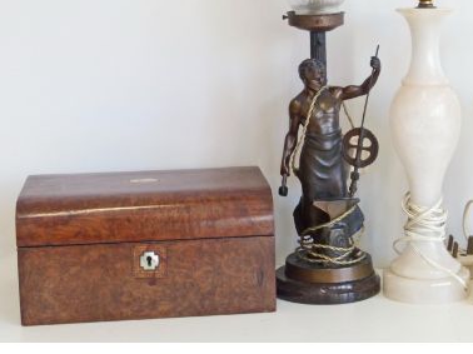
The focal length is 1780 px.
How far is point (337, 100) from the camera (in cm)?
207.3
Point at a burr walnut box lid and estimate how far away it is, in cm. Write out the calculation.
Location: (144, 207)
Opposite edges: (16, 212), (272, 202)
Size in the image = sqrt((272 - 16)^2 + (212 - 202)^2) = 256 px
True size ≈ 28.7 cm
Distance from the camera = focal length * true size / size in the image = 1780 * 28.7 / 256 = 199.6 cm
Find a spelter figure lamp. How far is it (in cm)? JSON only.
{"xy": [322, 131], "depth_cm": 206.1}
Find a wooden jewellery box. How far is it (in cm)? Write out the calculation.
Location: (144, 245)
Opposite edges: (19, 253), (272, 238)
Size in the image = sqrt((272 - 19)^2 + (253 - 238)^2) = 253 px
True size ≈ 28.4 cm
Distance from the camera = focal length * true size / size in the image = 1780 * 28.4 / 253 = 199.8 cm
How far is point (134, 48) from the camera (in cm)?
218.8
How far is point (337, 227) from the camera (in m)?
2.067
